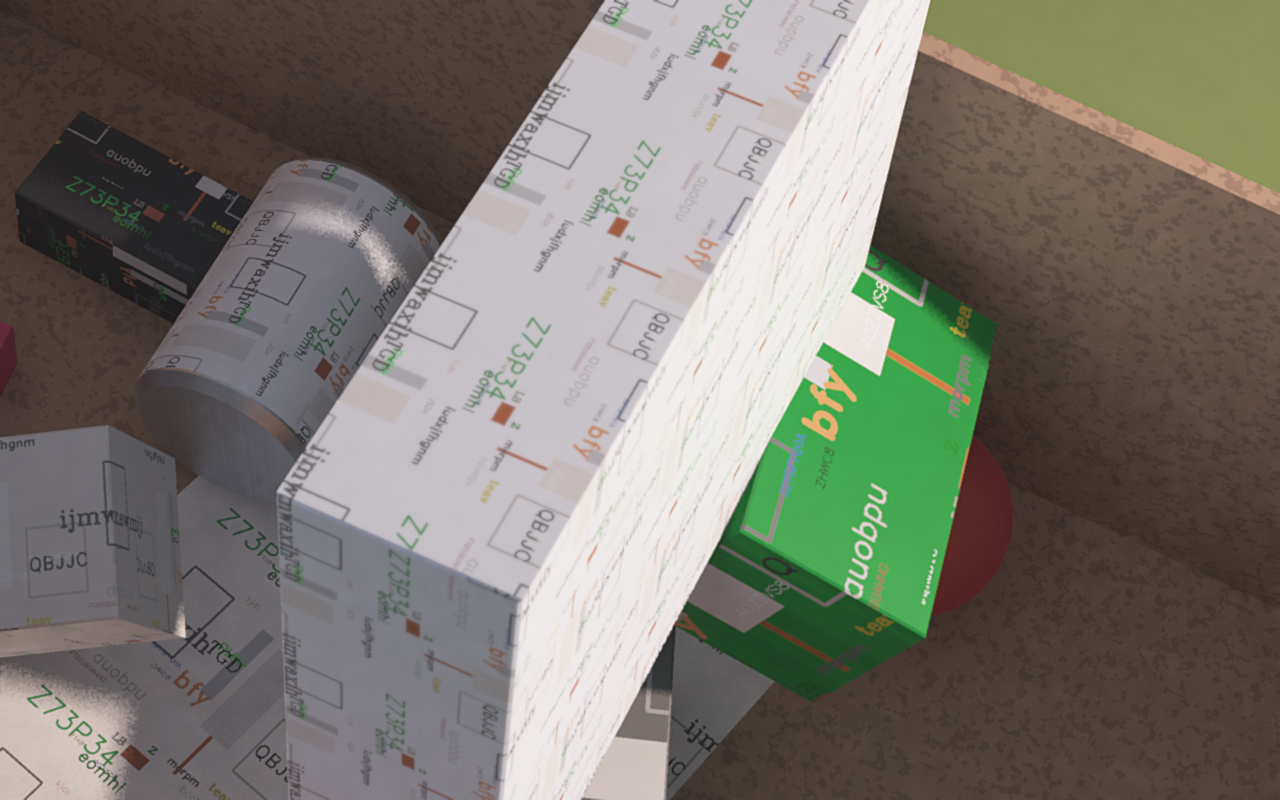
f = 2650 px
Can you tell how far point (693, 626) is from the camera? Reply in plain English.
86.8 centimeters.
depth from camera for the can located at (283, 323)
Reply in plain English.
It's about 93.3 centimeters away.
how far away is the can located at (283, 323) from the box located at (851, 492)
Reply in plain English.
Looks like 21.9 centimeters.
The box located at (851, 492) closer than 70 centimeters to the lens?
no
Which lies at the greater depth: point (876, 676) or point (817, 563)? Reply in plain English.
That's point (876, 676).
